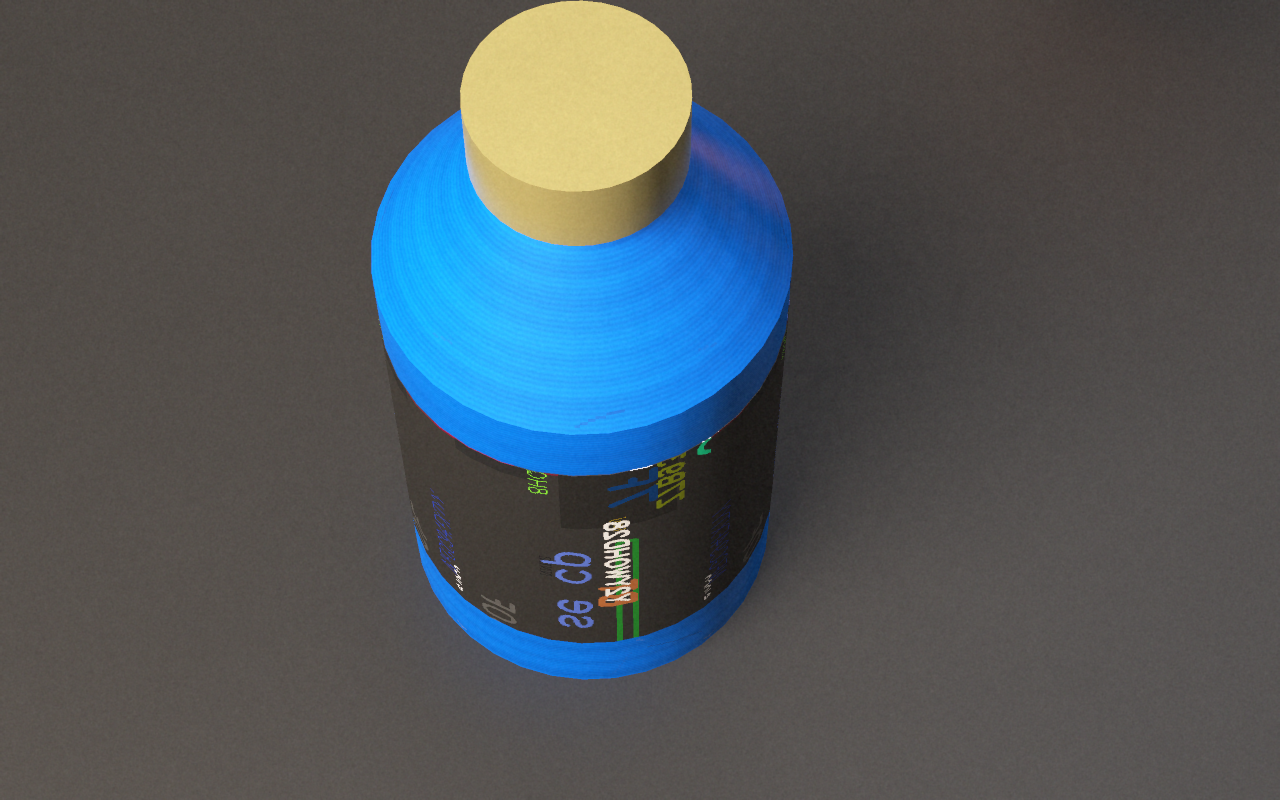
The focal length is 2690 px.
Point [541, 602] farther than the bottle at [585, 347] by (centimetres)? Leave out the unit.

5.6

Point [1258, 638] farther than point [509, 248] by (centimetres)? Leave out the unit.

8.8

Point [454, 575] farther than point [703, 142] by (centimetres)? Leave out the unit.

5.8

